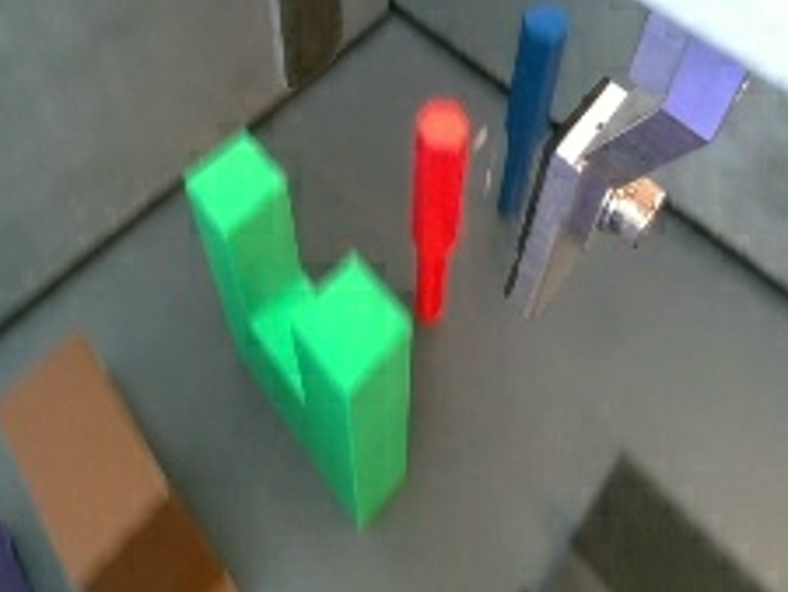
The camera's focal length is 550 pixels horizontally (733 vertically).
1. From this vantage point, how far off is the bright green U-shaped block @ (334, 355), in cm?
Looks like 18.0 cm.
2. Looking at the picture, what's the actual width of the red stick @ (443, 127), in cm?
I'd estimate 2.0 cm.
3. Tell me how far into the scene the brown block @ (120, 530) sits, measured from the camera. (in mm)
153 mm, roughly.
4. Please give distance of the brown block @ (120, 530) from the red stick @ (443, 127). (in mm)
It's about 161 mm.
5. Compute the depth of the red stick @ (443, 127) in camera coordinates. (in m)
About 0.230 m.
